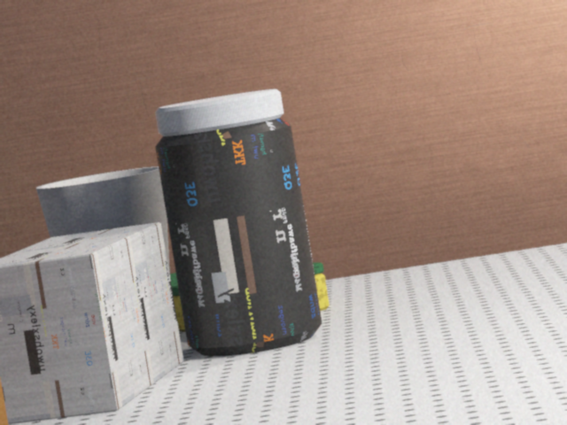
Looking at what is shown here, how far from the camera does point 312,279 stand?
3.741 feet

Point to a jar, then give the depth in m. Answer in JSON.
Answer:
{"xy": [236, 224], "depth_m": 1.112}

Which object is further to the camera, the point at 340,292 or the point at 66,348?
the point at 340,292

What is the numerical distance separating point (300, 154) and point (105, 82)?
162 mm

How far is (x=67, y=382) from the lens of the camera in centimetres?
101.1

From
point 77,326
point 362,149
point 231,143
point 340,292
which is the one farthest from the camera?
point 362,149

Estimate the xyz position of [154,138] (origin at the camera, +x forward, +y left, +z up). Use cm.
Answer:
(167.8, 10.1, 5.8)

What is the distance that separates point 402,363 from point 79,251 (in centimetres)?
16.3

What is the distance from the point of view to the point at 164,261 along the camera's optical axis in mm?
1120

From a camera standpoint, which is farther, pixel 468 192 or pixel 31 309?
pixel 468 192

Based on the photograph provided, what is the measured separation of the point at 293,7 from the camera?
1.666 meters

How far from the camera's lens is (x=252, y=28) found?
5.473ft

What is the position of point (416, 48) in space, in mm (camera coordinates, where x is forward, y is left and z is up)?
(1666, -103, 127)

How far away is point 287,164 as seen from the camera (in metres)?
1.128

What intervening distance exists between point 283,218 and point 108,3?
1.930ft

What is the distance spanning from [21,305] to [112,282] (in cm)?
4.5

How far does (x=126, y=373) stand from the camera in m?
1.029

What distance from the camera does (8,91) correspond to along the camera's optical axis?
5.505 feet
